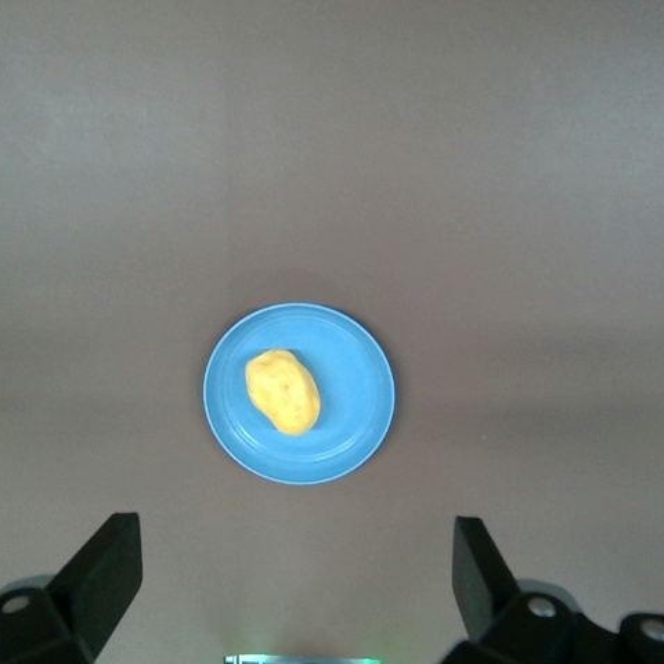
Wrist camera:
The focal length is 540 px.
1. how far is the plate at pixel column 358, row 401 in front of gripper along the direction its pointing
Report lengths in millimetres. A rough figure will do.
400 mm
2. left/right distance from the fingertips to the potato
Report lengths in millimetres. A rough figure will do.
38 mm to the left
3. Gripper aimed at the plate, within 40 mm?
No
4. After going 200 mm forward, am I still short of the potato?
Yes
